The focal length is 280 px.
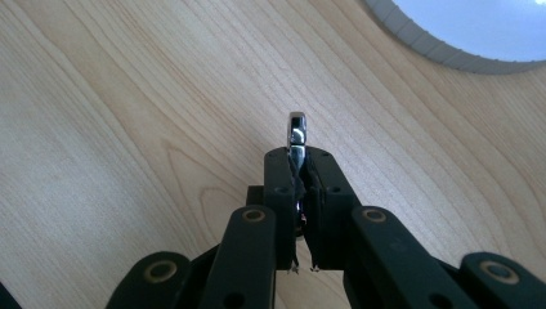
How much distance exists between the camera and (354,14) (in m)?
0.158

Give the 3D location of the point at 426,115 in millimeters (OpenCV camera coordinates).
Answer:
(86, -22, 155)

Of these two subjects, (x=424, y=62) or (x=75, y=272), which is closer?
(x=75, y=272)

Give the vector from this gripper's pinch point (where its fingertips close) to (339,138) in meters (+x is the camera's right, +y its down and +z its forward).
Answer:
(0.027, -0.015, 0.038)

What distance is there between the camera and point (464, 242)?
0.149 meters

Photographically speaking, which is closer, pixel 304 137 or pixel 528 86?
pixel 304 137

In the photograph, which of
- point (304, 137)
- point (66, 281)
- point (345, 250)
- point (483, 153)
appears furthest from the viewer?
point (483, 153)

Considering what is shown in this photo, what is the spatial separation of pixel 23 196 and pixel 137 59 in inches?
3.44

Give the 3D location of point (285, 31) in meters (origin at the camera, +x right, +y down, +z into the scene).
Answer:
(0.007, -0.068, 0.154)

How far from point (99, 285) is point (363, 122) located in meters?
0.156

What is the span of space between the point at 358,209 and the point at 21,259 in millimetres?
159

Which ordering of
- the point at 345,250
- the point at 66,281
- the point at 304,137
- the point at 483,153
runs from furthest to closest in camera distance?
1. the point at 483,153
2. the point at 66,281
3. the point at 304,137
4. the point at 345,250

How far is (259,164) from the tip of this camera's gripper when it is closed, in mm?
37

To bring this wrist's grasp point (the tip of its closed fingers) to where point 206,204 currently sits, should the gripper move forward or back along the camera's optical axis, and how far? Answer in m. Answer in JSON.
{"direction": "forward", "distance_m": 0.029}

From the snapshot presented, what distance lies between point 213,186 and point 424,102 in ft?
0.407

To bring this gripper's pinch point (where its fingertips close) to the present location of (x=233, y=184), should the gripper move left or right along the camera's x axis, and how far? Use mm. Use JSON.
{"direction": "left", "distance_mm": 29}

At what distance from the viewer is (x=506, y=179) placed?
15.4 cm

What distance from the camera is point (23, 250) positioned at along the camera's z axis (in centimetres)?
13.4

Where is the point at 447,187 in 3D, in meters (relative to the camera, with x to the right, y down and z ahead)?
(0.095, 0.018, 0.151)

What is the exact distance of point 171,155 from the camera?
0.469 ft

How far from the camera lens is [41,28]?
0.145 metres

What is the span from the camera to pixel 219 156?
0.144 metres

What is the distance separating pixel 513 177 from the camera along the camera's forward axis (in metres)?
0.155

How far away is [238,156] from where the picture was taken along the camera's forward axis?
14.5 cm

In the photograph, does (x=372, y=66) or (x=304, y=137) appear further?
(x=372, y=66)

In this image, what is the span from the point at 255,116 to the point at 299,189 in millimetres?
66

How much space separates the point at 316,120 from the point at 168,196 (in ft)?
0.282
